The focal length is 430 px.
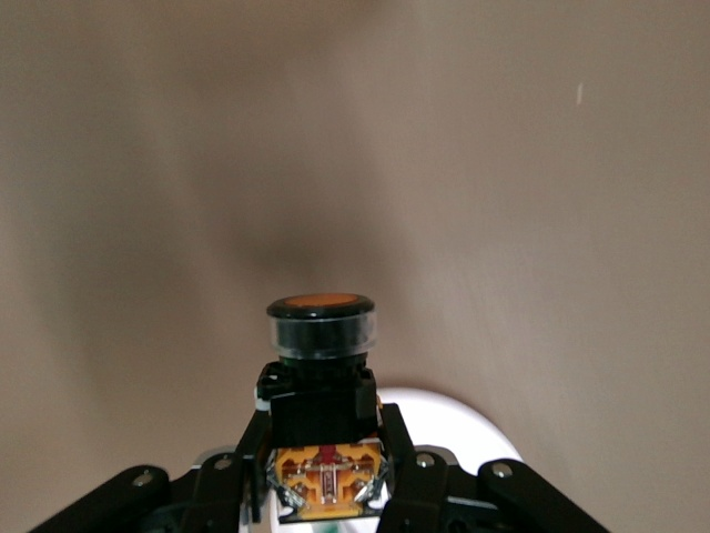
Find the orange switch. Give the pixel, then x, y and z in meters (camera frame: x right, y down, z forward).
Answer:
(323,324), at (-0.010, 0.016, 0.124)

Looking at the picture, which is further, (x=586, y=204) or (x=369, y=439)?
(x=586, y=204)

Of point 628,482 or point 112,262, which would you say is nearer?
point 628,482

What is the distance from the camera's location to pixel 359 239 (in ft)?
1.00

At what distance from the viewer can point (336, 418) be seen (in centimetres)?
12.7

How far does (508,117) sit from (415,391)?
0.655 feet

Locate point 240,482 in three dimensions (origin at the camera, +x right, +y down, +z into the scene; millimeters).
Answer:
(-30, 54, 108)

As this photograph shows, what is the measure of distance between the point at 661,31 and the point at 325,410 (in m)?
0.33

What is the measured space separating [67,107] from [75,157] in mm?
39

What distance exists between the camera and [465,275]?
299mm

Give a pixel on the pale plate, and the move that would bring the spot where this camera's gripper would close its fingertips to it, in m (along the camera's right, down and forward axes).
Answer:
(457, 426), offset (0.079, 0.049, 0.130)

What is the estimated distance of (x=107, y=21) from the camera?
0.32 meters

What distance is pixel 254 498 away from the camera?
12.3cm

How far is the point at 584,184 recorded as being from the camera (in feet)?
0.95

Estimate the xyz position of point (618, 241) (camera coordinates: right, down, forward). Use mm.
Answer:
(176, -18, 288)

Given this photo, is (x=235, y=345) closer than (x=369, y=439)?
No

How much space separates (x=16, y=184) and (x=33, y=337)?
0.393 feet

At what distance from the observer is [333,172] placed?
1.008ft

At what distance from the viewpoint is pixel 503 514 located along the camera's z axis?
97mm
